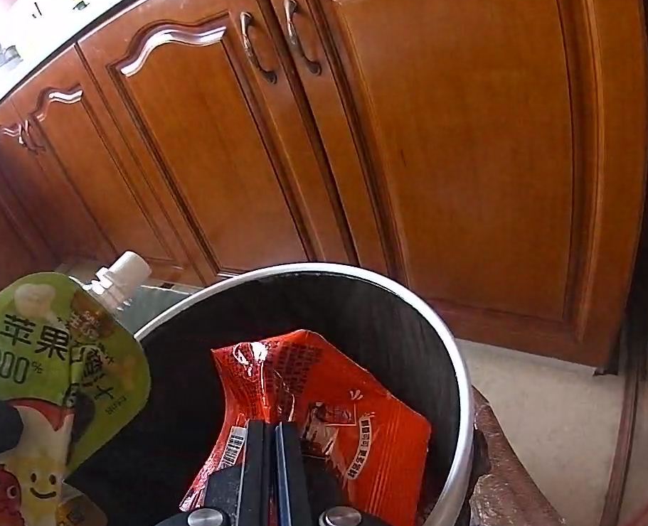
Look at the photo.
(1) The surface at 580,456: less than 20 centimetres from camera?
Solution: No
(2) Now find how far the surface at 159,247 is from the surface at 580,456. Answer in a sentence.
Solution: The 3D distance between the surface at 580,456 and the surface at 159,247 comes to 101.2 centimetres.
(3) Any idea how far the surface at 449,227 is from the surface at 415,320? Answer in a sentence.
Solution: The surface at 415,320 lies at a distance from the surface at 449,227 of about 44.3 centimetres.
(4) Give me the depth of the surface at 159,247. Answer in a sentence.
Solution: The surface at 159,247 has a depth from the camera of 105.0 centimetres.
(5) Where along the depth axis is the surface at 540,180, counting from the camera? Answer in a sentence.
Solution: From where the picture was taken, the surface at 540,180 is about 49.1 centimetres away.
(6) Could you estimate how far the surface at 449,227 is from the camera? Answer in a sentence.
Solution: The surface at 449,227 has a depth from the camera of 61.3 centimetres.
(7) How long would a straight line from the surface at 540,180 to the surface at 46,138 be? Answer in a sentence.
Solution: Going straight from the surface at 540,180 to the surface at 46,138 covers 112.7 centimetres.
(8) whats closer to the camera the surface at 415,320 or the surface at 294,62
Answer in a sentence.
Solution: Weighing the surface at 415,320 against the surface at 294,62 for camera distance, the nearer is the surface at 415,320.
